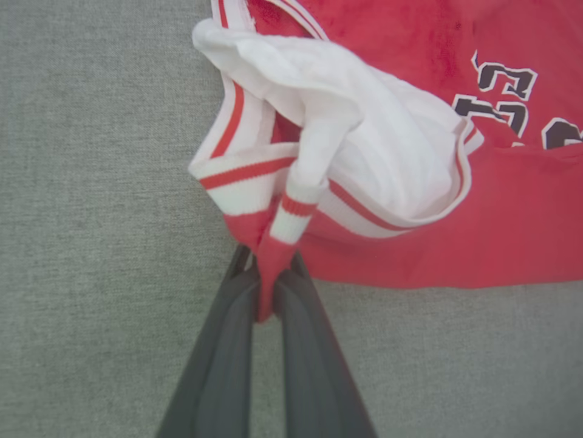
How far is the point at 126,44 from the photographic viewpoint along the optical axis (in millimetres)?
150

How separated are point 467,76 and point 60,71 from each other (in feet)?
0.763

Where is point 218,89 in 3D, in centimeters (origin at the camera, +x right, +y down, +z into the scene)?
(-3.9, -7.0, 15.6)

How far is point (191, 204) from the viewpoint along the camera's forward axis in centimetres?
14.3

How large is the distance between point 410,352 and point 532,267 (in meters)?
0.091

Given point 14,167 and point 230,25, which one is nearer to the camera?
point 14,167

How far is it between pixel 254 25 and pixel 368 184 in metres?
0.116

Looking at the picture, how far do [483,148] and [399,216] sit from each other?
0.102m

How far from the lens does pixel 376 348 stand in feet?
0.517

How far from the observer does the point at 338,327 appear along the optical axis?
15.4cm

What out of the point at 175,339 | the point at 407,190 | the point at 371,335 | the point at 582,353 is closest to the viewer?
the point at 407,190

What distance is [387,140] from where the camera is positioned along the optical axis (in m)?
0.112

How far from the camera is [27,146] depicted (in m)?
0.132

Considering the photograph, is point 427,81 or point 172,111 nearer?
point 172,111

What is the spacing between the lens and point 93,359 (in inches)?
4.99

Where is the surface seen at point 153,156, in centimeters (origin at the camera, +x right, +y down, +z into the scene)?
(-6.8, -3.1, 14.3)

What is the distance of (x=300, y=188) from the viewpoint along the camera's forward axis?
0.246 feet

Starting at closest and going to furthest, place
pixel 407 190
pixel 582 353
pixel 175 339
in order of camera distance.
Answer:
pixel 407 190 < pixel 175 339 < pixel 582 353

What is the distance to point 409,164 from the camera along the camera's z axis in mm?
114

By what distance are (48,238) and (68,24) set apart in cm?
11.6

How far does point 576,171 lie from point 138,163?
0.260 meters

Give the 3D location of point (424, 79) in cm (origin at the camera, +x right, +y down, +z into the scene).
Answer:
(7.9, -8.3, 17.5)
